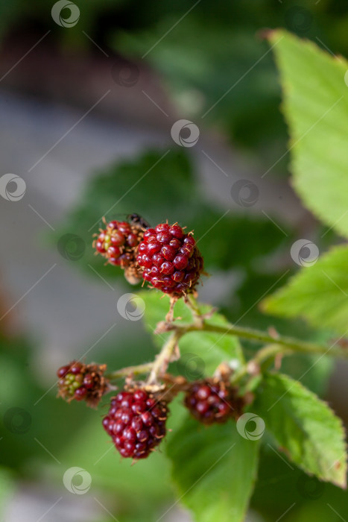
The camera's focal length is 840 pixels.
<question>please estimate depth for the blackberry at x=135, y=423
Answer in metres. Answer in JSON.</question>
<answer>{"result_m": 0.182}</answer>
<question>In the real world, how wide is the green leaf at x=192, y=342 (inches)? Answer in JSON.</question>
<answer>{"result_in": 0.7}</answer>
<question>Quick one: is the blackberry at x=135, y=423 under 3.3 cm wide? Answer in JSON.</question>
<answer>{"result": true}</answer>
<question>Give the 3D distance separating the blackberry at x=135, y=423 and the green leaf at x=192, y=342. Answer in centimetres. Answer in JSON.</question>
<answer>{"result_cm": 4.5}</answer>
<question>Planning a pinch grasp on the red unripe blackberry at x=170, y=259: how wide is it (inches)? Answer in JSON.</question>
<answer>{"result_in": 0.6}</answer>
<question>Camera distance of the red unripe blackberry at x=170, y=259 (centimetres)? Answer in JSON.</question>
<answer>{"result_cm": 17.2}</answer>
